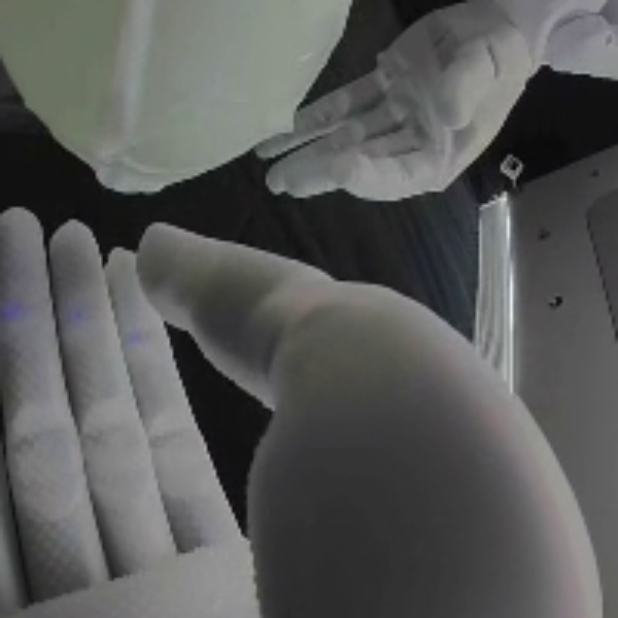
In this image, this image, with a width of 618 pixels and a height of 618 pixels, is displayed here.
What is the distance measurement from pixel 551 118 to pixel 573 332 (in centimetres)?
135.1

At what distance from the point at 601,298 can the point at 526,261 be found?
0.574m

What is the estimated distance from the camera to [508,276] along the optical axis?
232.8 centimetres

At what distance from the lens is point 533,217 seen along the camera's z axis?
2508mm

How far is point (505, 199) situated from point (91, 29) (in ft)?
10.368

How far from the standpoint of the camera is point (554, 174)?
2617 millimetres

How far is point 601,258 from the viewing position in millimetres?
1911

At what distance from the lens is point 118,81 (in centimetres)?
11.6

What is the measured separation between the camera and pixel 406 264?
64.79 inches

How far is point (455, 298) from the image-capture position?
6.694ft

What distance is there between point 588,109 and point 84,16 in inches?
121.17

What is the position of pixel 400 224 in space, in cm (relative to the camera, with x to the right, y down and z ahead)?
(37.3, -27.9, 168.7)

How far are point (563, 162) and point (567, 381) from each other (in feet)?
5.040

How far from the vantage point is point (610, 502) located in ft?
3.973

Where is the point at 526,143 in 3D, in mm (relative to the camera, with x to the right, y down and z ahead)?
(1515, -928, 2643)

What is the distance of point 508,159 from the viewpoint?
274.9 cm

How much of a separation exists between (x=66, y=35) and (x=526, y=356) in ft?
6.966

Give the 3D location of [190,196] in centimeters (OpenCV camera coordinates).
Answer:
(-24.7, -19.4, 84.8)
